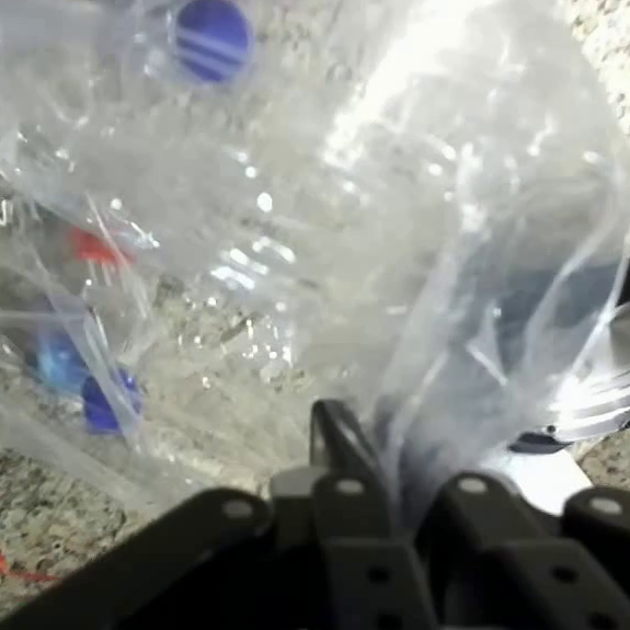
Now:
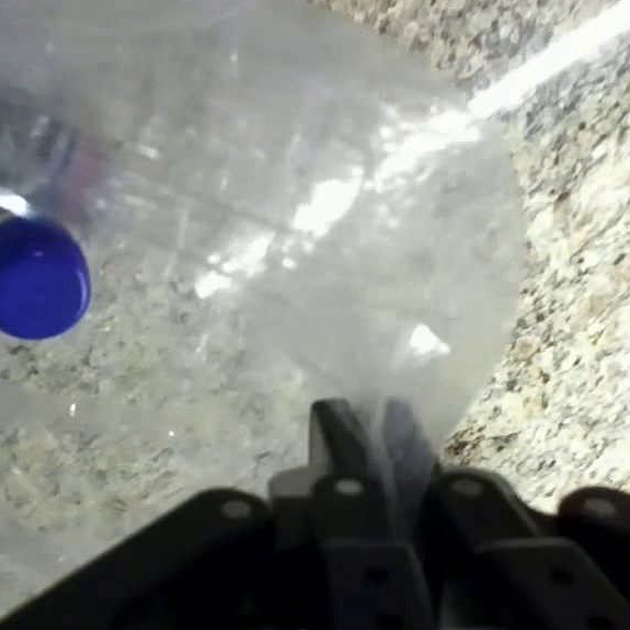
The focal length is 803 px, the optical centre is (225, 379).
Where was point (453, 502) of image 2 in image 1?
on the gripper
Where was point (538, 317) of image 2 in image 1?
out of view
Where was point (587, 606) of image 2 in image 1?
on the gripper
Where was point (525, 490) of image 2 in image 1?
out of view
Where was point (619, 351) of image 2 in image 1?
out of view
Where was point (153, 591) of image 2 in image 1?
on the gripper
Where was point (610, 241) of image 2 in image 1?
out of view
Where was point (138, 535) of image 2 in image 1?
on the gripper
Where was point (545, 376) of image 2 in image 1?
out of view
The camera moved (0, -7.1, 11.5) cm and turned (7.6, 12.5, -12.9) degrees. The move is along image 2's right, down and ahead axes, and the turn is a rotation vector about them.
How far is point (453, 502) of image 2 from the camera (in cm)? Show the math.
Match in image 1: it moves with the camera, so can't triangulate
Estimated depth ≈ 12.9 cm
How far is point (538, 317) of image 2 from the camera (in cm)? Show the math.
Match in image 1: out of view, so can't triangulate
Estimated depth ≈ 52.6 cm
